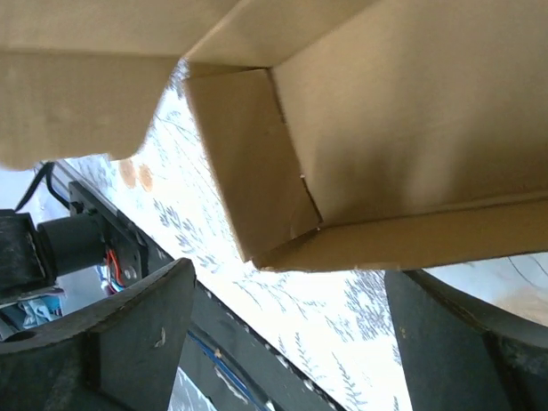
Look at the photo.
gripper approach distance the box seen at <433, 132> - 4.2 cm.
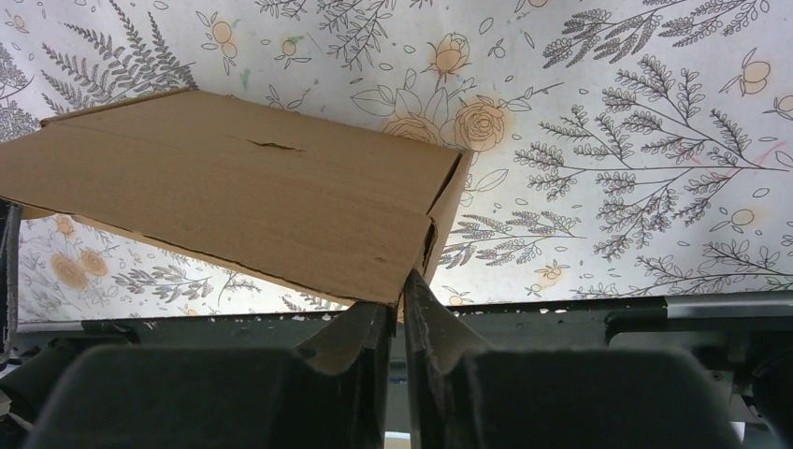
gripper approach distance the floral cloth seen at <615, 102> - 8.9 cm.
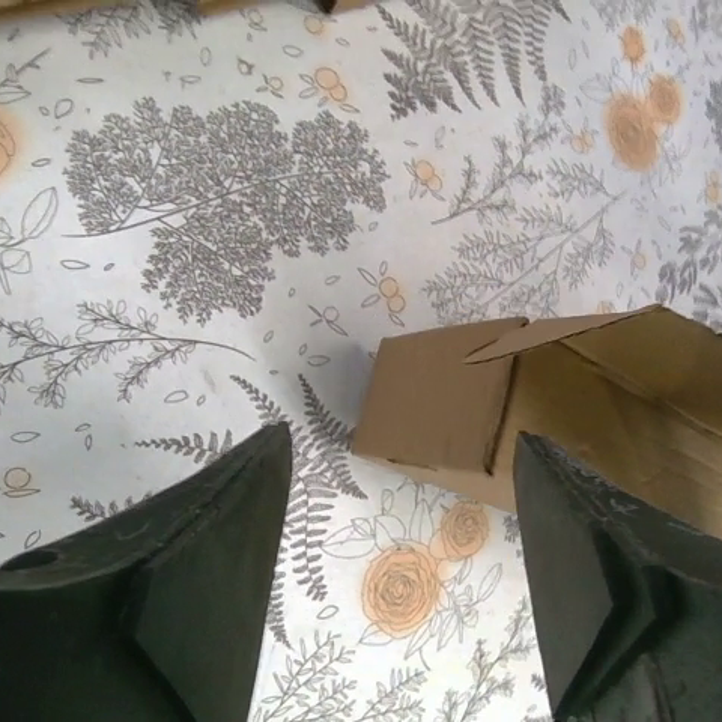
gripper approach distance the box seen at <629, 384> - 5.0 cm.
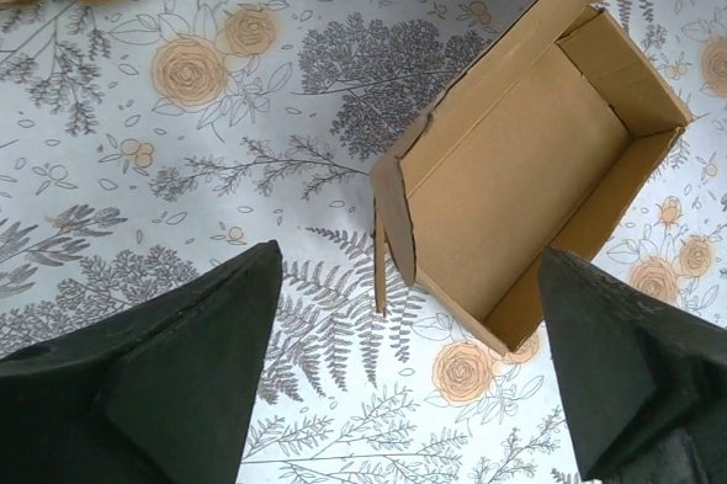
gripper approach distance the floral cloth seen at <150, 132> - 12.7 cm.
